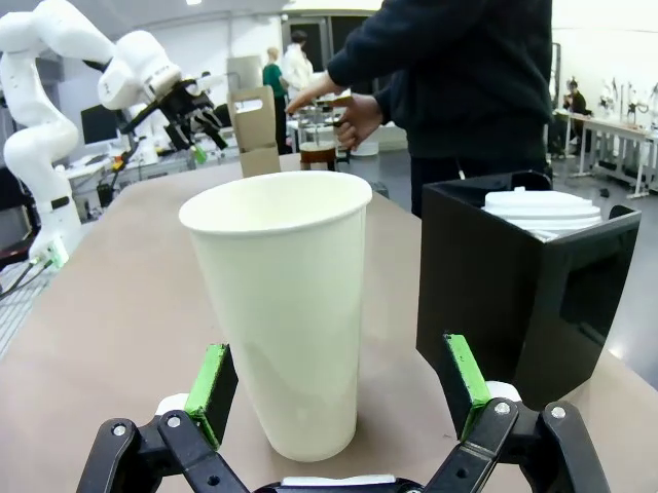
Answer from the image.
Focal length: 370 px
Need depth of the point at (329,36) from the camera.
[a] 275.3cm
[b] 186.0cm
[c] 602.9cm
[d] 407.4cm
c
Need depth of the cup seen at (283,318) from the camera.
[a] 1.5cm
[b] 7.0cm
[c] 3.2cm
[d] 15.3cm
d
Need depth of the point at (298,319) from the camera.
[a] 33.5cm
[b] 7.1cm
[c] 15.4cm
c
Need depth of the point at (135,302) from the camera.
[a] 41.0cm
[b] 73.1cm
a
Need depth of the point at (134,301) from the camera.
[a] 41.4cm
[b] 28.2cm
a
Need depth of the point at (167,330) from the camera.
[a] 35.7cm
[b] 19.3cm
a
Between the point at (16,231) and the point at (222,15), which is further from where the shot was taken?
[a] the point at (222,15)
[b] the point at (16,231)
a
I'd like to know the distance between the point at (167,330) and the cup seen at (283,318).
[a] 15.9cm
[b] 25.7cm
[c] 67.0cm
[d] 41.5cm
b
